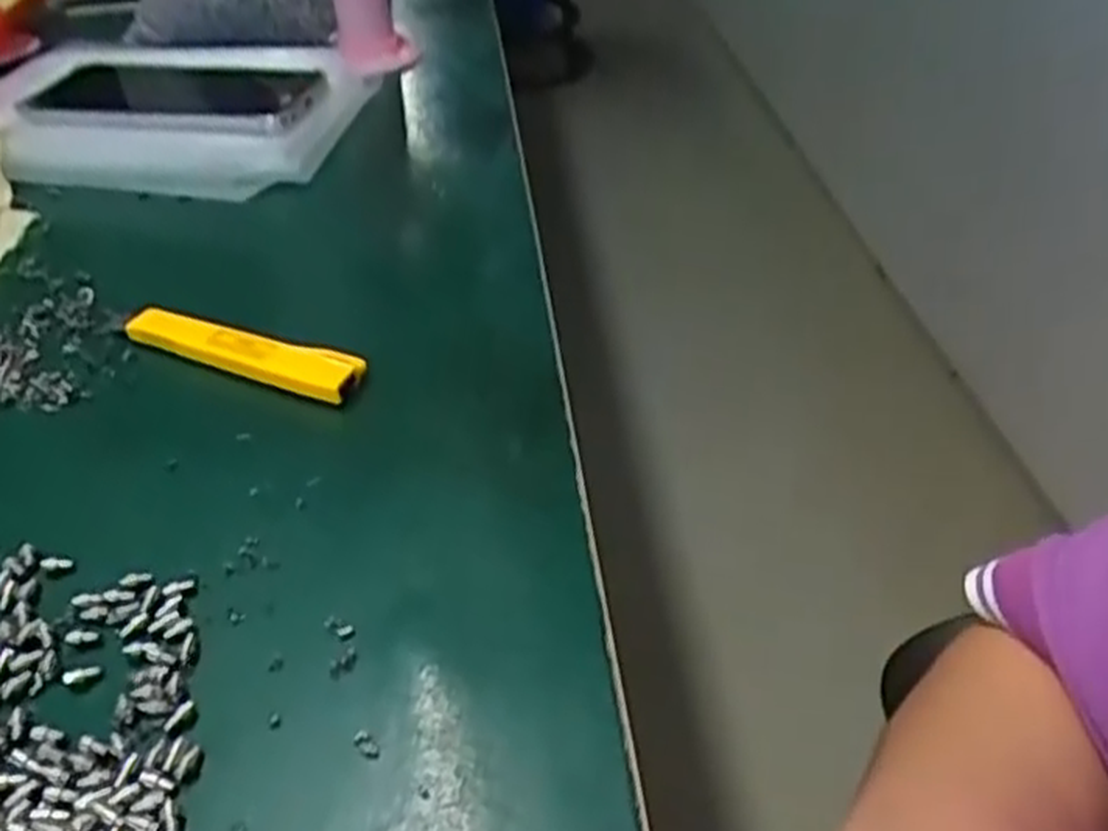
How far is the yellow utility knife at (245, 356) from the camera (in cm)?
41.6
